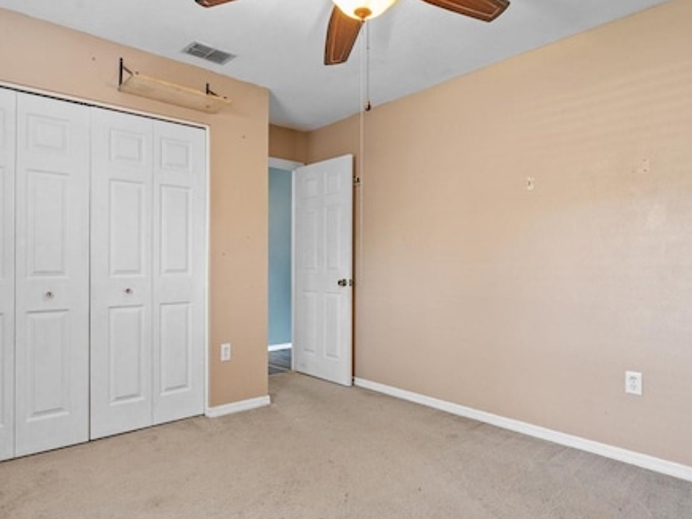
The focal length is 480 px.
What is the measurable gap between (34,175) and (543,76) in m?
3.01

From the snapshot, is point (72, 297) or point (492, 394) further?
point (492, 394)

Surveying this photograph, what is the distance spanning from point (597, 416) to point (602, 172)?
1371 mm

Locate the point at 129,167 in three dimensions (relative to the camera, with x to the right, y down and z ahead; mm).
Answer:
(-1342, -564, 2884)

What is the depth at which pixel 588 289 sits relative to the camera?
2826mm

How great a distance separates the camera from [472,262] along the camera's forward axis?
11.1 ft

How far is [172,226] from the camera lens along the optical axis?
307 cm

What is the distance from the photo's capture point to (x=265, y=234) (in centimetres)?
359

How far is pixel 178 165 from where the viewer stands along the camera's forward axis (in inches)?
122

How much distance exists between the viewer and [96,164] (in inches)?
108

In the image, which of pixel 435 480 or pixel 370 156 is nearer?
pixel 435 480

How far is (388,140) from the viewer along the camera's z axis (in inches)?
157

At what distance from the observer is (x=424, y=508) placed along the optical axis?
2047 millimetres

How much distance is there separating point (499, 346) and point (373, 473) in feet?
4.26

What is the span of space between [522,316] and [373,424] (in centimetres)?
119

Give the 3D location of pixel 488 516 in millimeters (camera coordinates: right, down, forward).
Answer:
(590, 1081, 1995)

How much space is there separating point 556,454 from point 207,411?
2.19 meters

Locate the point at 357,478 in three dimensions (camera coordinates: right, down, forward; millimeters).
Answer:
(54, 1087, 2318)

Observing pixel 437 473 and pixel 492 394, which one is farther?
pixel 492 394

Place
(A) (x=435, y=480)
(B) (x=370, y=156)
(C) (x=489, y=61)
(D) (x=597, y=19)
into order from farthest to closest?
(B) (x=370, y=156) → (C) (x=489, y=61) → (D) (x=597, y=19) → (A) (x=435, y=480)

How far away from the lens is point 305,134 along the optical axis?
188 inches

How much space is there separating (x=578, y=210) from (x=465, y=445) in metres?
1.52

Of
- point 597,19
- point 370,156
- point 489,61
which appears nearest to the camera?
point 597,19
